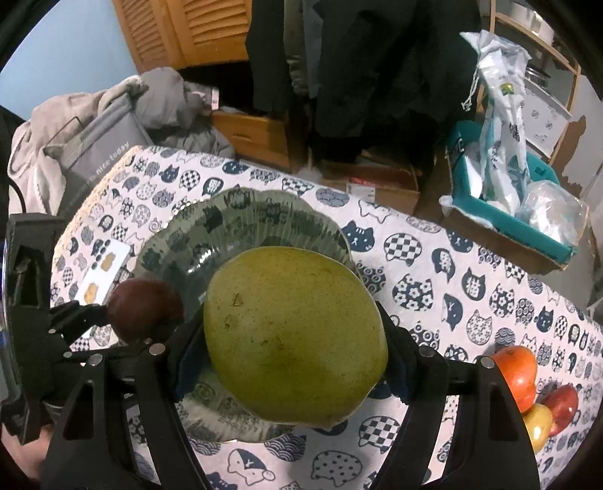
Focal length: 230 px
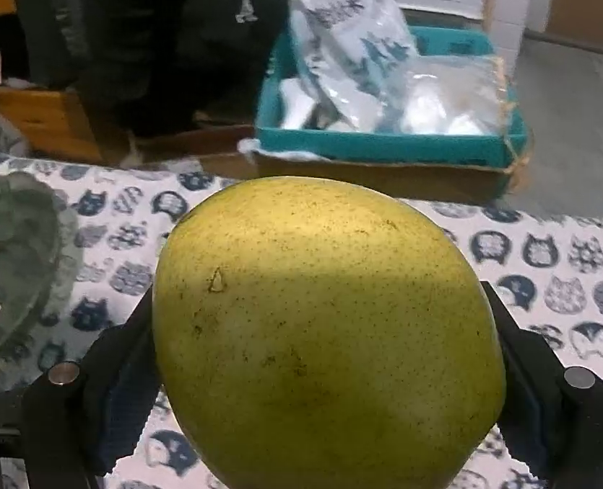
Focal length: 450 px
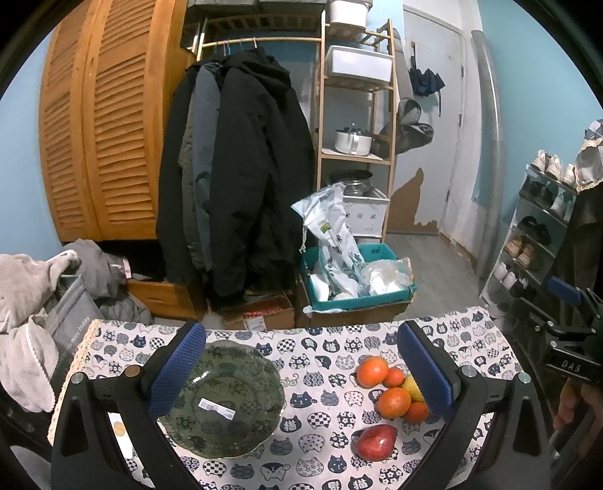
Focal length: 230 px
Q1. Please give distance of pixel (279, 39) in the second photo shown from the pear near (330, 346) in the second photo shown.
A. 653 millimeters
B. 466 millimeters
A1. A

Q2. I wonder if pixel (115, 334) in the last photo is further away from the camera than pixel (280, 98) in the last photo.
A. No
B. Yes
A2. A

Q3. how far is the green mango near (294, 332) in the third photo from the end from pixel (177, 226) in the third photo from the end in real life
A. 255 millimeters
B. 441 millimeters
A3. A

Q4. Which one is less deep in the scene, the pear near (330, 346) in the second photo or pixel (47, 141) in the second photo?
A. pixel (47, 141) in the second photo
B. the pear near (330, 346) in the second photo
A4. B

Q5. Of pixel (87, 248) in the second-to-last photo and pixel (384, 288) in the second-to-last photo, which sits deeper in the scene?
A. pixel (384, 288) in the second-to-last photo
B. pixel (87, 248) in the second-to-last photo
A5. B

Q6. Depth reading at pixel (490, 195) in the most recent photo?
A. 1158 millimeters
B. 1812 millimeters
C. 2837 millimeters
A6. A

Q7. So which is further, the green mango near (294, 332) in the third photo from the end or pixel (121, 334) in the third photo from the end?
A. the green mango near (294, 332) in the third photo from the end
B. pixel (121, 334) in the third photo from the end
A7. B

